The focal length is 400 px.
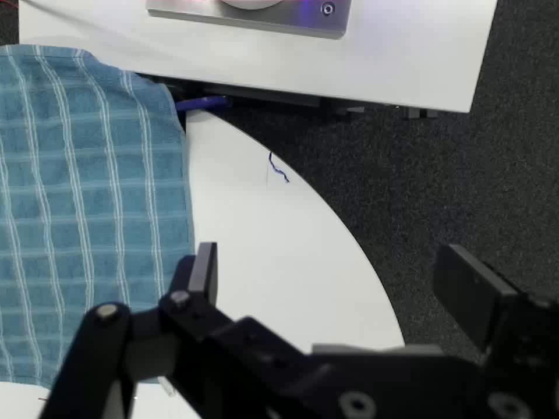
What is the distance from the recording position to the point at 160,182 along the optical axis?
57.7 centimetres

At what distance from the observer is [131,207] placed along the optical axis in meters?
0.583

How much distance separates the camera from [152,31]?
1.691 ft

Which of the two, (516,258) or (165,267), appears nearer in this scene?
(165,267)

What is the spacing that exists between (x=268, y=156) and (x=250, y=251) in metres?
0.146

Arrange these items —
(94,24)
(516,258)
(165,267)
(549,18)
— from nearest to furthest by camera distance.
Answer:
(94,24) < (165,267) < (549,18) < (516,258)

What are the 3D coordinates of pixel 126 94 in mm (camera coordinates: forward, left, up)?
(547, 217, 163)

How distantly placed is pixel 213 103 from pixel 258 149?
0.297 feet

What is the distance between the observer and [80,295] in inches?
24.24

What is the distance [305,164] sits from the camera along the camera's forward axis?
4.300 ft

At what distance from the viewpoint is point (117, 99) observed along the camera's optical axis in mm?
549

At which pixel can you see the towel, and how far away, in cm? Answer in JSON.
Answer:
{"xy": [54, 203], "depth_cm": 58.3}

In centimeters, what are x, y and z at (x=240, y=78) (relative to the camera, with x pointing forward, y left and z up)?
(53.5, 5.4, 17.7)

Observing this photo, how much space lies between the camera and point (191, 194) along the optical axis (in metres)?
0.586

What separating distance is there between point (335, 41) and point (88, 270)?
495mm

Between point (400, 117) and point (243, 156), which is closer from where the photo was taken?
point (243, 156)

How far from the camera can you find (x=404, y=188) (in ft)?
4.355

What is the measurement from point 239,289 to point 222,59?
33.9cm
